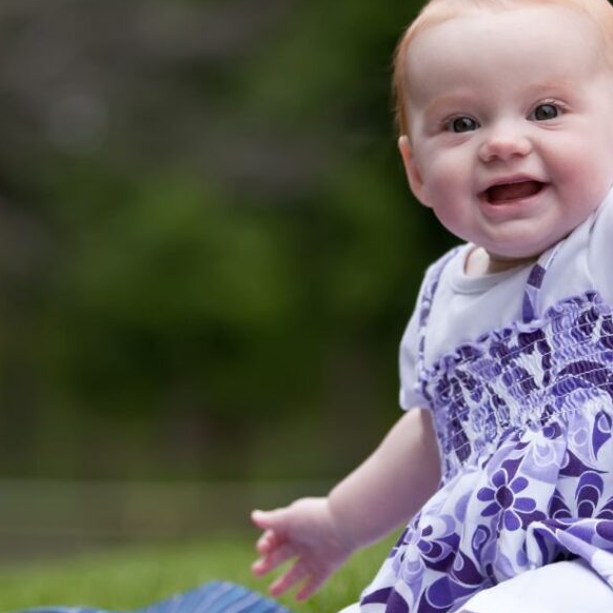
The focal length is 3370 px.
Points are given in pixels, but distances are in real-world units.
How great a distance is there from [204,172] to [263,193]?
0.67m

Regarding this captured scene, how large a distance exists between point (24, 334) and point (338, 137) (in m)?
6.36

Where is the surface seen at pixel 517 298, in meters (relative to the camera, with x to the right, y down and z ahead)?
(0.32, -0.01, 5.12)

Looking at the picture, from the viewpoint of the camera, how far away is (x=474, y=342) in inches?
203

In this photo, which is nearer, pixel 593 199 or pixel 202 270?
pixel 593 199

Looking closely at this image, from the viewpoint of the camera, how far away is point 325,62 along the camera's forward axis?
3388 centimetres

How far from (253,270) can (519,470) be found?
28766mm

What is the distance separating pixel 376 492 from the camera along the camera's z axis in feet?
19.3

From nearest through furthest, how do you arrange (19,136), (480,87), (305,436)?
(480,87)
(19,136)
(305,436)

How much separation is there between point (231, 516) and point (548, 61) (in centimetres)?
2756

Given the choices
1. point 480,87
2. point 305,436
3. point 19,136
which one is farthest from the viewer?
point 305,436

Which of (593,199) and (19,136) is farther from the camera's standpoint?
(19,136)

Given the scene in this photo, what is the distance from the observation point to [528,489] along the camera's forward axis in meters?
4.77

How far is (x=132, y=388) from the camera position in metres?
36.1

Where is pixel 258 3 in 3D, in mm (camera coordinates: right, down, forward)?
(-509, -3216, 35734)

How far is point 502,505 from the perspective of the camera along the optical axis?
4.80m

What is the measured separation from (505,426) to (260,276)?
2857 cm

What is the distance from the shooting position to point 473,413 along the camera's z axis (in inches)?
204

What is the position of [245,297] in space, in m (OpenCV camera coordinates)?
(-0.60, -0.09, 33.64)

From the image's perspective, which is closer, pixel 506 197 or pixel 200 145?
pixel 506 197

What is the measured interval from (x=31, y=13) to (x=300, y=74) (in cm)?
408

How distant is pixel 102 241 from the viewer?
3362 centimetres

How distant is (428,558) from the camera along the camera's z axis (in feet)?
16.2
